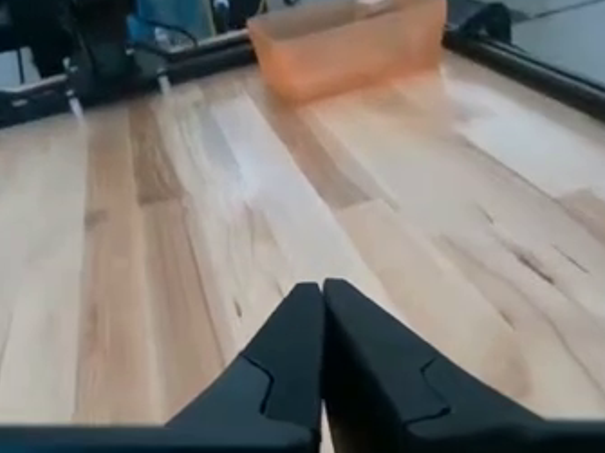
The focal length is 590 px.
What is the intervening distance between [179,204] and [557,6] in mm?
4041

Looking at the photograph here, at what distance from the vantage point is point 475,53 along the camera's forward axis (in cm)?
61.3

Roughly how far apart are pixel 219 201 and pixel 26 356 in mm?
178

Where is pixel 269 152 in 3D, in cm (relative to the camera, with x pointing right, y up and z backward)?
(-2.9, 6.4, -50.6)

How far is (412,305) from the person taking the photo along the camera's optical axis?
1.047 feet

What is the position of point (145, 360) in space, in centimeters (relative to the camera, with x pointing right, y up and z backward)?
(-8.5, -7.2, -31.2)

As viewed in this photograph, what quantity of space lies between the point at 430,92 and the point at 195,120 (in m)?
0.234

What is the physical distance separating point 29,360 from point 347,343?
0.975 feet

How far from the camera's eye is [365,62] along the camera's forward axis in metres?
0.591

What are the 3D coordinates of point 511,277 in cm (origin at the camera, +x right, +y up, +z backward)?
(11.3, -2.7, -32.8)

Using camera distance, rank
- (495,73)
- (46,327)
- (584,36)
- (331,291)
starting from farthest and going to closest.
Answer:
(584,36), (495,73), (46,327), (331,291)

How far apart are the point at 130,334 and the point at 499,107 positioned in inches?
14.12

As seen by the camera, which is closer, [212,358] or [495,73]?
[212,358]

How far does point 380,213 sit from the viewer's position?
39.8 centimetres

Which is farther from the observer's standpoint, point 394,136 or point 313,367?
point 394,136

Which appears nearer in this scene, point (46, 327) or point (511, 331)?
point (511, 331)

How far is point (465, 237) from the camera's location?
1.192 feet

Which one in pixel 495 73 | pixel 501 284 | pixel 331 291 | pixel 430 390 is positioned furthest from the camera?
pixel 495 73

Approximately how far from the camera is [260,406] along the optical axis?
0.202 ft

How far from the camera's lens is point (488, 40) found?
621 millimetres

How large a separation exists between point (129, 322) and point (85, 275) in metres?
0.070

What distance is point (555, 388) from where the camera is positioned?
0.263 m

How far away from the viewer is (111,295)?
14.36 inches
